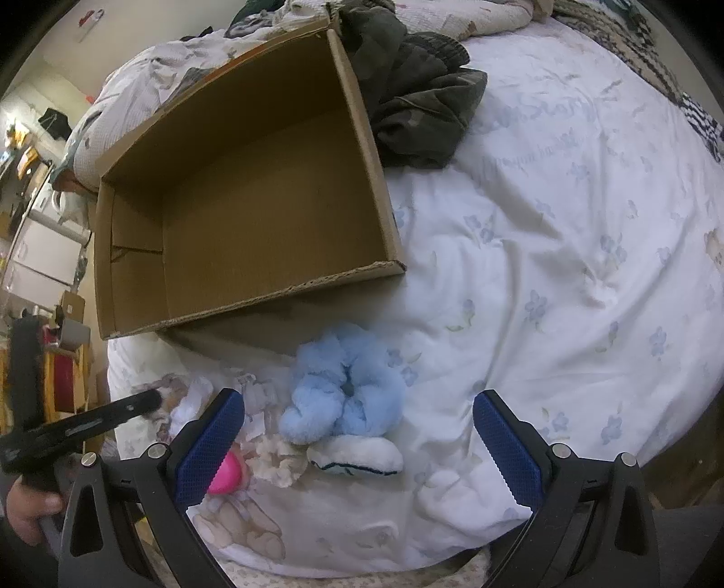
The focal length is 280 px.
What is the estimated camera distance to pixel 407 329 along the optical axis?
20.2cm

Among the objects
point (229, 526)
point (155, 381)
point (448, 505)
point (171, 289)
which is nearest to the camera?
point (448, 505)

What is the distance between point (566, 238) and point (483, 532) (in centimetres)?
23.2

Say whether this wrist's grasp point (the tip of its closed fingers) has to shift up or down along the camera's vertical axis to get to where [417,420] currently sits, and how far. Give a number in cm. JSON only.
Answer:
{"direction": "down", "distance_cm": 3.7}

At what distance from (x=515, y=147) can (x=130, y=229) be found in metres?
0.422

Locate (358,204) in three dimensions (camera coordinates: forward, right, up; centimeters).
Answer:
(22.0, -0.2, 9.1)

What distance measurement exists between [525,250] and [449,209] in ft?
0.248

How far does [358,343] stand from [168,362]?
229mm

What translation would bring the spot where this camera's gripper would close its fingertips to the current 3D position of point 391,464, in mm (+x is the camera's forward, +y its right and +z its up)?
(19, 18, -54)

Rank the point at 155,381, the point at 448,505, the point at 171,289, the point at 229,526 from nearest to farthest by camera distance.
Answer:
the point at 448,505 < the point at 229,526 < the point at 155,381 < the point at 171,289

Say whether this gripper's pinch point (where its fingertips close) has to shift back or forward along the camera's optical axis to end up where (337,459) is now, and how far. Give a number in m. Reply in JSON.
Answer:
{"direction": "forward", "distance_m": 0.025}

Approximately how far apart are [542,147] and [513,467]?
282 mm

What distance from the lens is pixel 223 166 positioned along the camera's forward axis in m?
0.254

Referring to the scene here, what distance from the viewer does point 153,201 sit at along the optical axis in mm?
262

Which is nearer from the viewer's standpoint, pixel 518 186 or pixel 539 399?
pixel 539 399

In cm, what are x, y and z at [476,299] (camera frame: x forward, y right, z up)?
(19.4, 8.6, 1.0)

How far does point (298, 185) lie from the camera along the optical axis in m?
0.233

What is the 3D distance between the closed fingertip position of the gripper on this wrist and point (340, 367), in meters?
0.047

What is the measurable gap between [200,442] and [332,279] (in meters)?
0.090

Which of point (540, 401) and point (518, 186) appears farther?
point (518, 186)

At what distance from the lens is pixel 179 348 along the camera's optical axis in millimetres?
254

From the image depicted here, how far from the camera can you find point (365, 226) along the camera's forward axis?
0.218 metres

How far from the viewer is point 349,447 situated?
0.505 feet

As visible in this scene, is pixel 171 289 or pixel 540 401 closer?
pixel 540 401

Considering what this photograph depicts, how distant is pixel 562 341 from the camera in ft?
0.534

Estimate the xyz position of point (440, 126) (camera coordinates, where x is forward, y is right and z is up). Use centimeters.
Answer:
(20.1, 7.2, 16.8)

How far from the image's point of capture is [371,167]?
121mm
